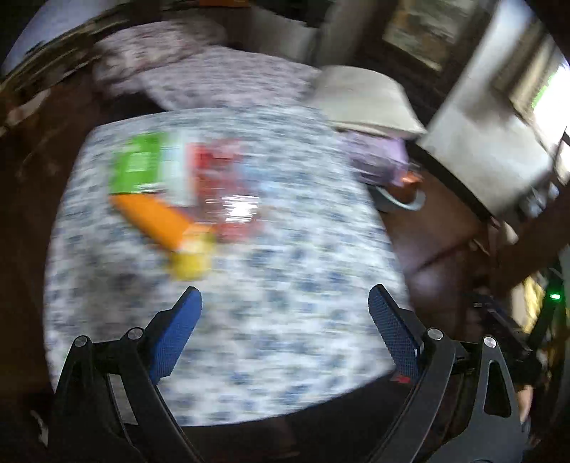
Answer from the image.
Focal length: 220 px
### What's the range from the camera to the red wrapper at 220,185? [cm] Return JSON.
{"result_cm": 25.4}

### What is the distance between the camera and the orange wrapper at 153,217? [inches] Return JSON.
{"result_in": 7.0}

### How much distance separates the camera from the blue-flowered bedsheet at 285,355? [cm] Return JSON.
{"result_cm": 19.5}

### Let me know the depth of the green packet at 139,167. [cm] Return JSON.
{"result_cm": 18.8}

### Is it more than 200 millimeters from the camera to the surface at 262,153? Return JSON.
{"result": true}

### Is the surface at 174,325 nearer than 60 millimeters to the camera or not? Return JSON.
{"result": false}

